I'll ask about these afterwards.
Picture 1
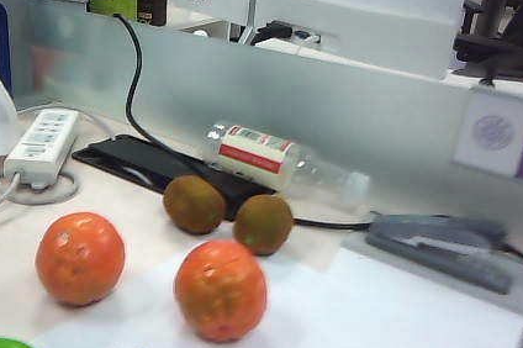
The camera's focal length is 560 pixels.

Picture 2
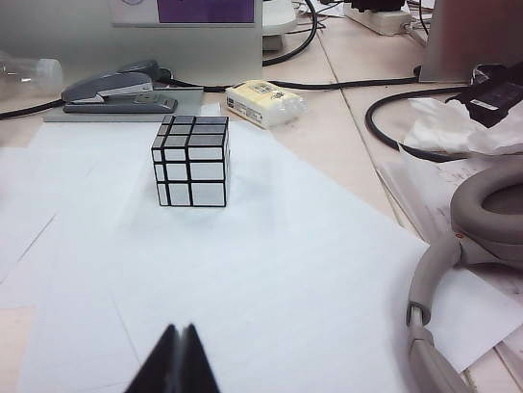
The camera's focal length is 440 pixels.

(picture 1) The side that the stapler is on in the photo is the right.
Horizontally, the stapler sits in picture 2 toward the left.
